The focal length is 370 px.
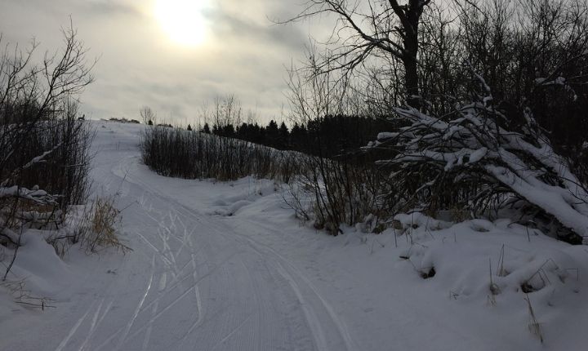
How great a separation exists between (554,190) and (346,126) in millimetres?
4367

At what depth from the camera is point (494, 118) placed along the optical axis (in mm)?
4500

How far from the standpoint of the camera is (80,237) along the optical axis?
18.6 feet

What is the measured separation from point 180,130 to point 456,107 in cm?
2096

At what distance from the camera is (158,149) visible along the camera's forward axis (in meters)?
23.4

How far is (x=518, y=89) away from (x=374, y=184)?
297 centimetres

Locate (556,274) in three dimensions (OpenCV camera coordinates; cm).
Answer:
(217, 82, 302)

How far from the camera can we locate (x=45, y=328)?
3305mm

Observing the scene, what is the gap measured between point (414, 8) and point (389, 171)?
3.58 meters

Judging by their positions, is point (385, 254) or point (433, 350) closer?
point (433, 350)

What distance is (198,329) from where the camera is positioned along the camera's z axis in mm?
3445

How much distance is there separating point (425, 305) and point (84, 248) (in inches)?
190

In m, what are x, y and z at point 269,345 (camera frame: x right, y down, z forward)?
(-0.22, 1.47, 3.17)

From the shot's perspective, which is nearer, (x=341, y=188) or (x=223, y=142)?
(x=341, y=188)

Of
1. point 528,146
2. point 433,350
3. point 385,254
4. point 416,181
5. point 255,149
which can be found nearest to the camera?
point 433,350

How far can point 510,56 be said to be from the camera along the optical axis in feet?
19.4

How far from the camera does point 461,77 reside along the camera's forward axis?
20.6 ft

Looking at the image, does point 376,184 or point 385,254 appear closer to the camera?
point 385,254

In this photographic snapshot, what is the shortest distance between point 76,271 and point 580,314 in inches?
212

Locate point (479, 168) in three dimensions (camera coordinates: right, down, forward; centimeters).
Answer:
(236, -9, 465)

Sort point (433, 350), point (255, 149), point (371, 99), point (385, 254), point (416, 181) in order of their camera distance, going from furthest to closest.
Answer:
point (255, 149), point (371, 99), point (416, 181), point (385, 254), point (433, 350)

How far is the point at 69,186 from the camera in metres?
7.85

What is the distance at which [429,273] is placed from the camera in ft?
14.0
